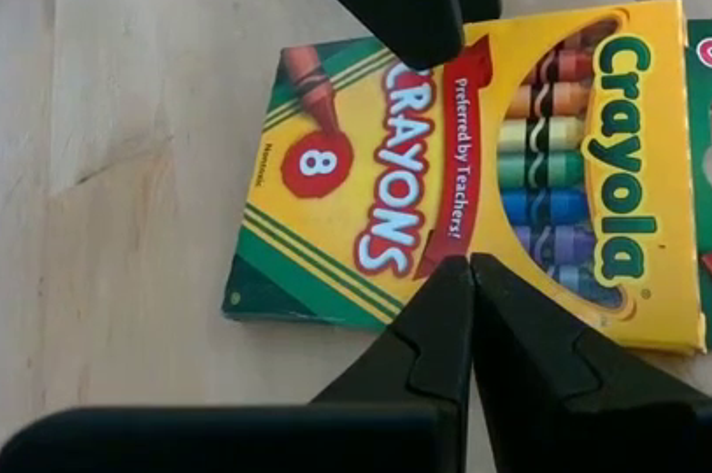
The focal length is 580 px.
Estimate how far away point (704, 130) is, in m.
0.109
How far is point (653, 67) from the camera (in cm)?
10.7
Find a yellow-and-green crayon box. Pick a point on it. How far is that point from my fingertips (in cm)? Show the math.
Where the fingertips would meet: at (481, 290), depth ~ 10.9 cm
Yellow-and-green crayon box: at (505, 153), depth ~ 11.0 cm
Ahead = object depth - fingertip depth = 11.0 - 10.9 = 0.1 cm
Right of the fingertips ~ 0.5 cm
Down from the fingertips ~ -2.6 cm
Total distance = sqrt(ahead**2 + right**2 + down**2) = sqrt(0.1**2 + 0.5**2 + (-2.6)**2) = 2.6 cm
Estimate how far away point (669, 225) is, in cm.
9.5
